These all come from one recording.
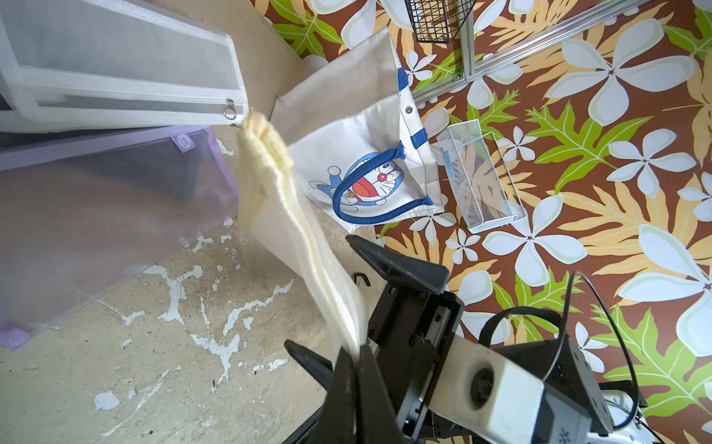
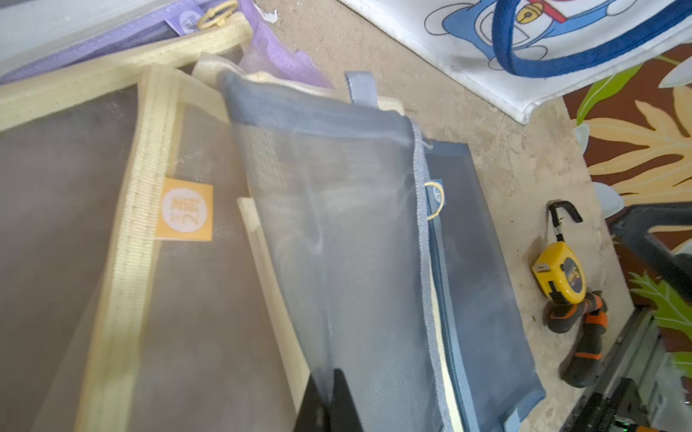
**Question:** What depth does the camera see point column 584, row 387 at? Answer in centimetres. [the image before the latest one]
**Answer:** 16.7 centimetres.

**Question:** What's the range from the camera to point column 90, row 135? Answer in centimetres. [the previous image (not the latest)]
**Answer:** 22.0 centimetres.

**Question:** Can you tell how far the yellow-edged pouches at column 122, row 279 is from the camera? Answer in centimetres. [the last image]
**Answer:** 8.5 centimetres.

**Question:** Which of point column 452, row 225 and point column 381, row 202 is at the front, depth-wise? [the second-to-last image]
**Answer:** Point column 381, row 202.

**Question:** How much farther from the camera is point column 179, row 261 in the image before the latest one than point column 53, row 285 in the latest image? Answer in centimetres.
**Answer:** 15.9 centimetres.

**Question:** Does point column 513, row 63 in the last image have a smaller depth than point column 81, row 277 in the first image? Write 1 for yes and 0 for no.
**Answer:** 0

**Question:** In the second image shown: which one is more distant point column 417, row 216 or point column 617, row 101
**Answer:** Point column 617, row 101.

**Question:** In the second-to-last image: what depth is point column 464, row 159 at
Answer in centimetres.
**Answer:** 77.5 centimetres.

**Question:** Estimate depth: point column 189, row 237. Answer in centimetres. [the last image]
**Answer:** 10.0 centimetres.

